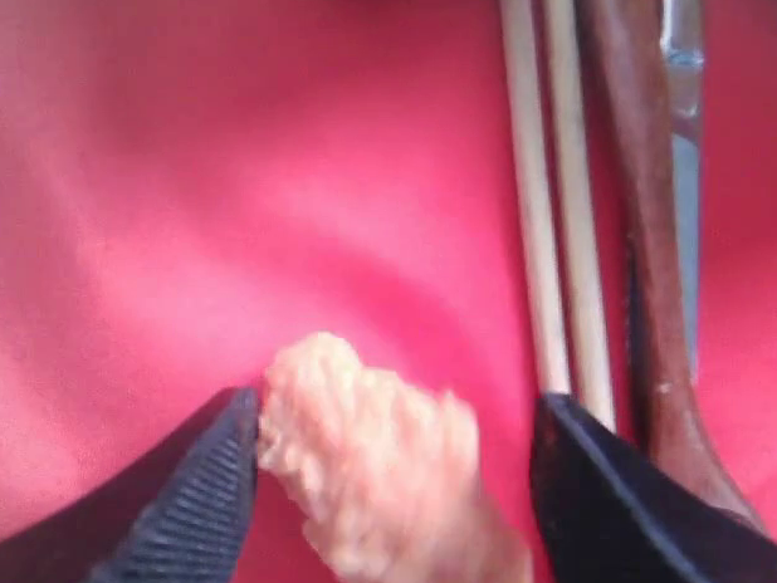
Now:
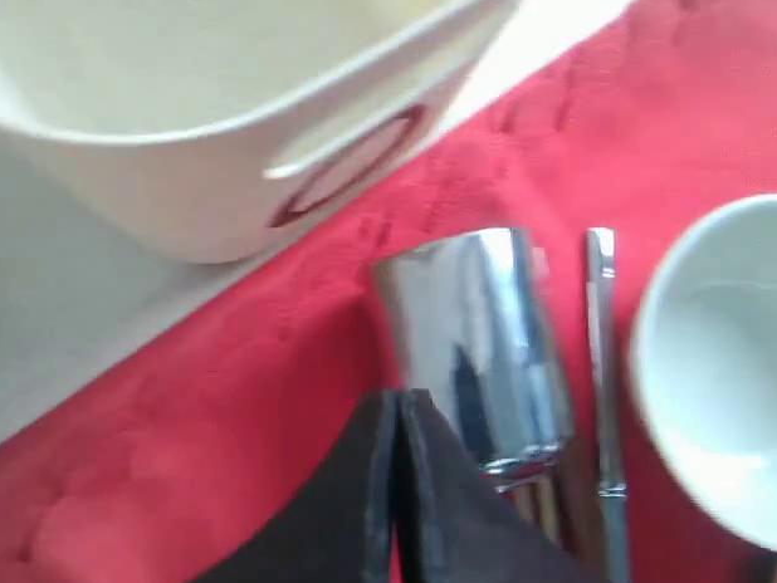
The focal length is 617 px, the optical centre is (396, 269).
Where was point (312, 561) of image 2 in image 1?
on the gripper
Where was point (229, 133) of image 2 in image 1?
out of view
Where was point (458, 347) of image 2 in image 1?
out of view
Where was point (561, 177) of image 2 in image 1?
out of view
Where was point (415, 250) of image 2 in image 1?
out of view
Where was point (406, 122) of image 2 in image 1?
out of view
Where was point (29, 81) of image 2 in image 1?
out of view
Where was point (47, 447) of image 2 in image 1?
out of view
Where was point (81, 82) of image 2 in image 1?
out of view
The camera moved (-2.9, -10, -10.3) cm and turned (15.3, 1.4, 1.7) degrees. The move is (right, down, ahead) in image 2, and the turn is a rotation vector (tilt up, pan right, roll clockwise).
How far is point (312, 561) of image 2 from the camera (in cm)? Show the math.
In image 1: it moves with the camera, so can't triangulate
Depth by eye: about 6.4 cm
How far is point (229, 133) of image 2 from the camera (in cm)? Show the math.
In image 1: out of view, so can't triangulate
Depth by eye: about 12.0 cm
